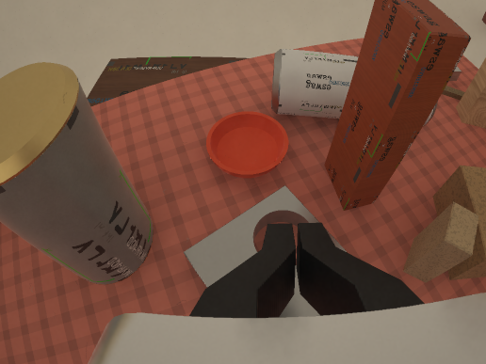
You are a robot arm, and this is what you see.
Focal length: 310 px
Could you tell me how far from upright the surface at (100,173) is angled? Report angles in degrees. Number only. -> 0
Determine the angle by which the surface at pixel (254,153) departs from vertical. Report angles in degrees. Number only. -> 90
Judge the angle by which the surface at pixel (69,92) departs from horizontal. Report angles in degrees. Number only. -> 45
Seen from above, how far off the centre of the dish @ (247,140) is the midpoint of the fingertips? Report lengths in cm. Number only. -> 10
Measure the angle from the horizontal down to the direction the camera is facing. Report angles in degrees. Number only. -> 58
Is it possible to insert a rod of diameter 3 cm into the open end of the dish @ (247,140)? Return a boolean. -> True
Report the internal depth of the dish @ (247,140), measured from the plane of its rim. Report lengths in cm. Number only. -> 1
